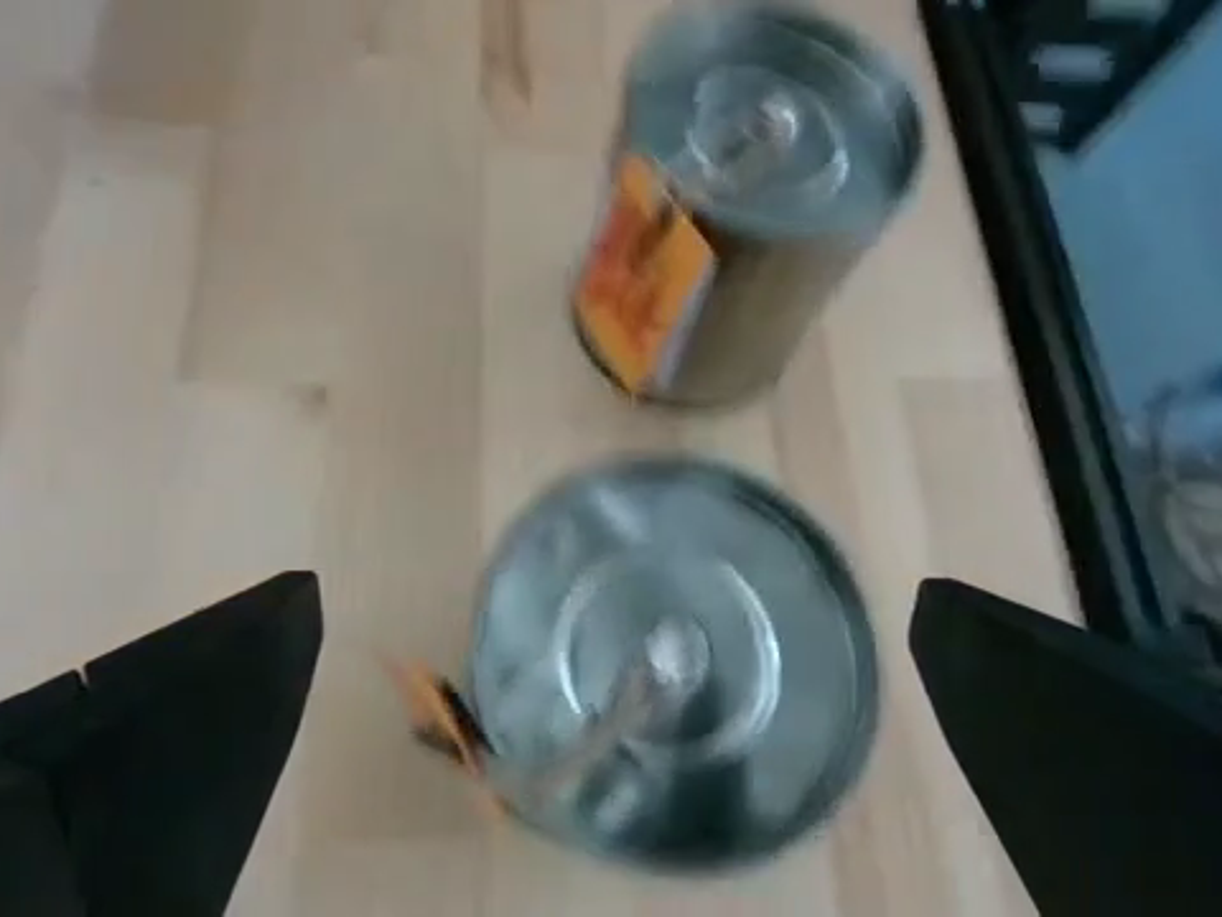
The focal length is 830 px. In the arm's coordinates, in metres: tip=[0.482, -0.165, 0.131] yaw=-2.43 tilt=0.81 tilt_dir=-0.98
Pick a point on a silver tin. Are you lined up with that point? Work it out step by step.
Silver tin: pixel (670, 648)
Going straight down, the gripper lands at: (567, 674)
Gap right in the image ≈ 0.019 m
Gap up in the image ≈ 0.006 m
Image right, in the arm's axes = (cos(yaw), sin(yaw)) = (cos(-2.43), sin(-2.43)) = (-0.757, -0.653)
Image up, in the arm's axes = (-sin(yaw), cos(yaw)) = (0.653, -0.757)
Move = gap right × image right + gap up × image up = 0.019 × (-0.757, -0.653) + 0.006 × (0.653, -0.757) = (-0.010, -0.017) m
Target = tip + move = (0.482, -0.165) + (-0.010, -0.017) = (0.472, -0.182) m
Length of the move = √((-0.010)² + (-0.017)²) = 0.01972 m
Lined up (within 0.02 m)? 0.01972 < 0.02, so yes
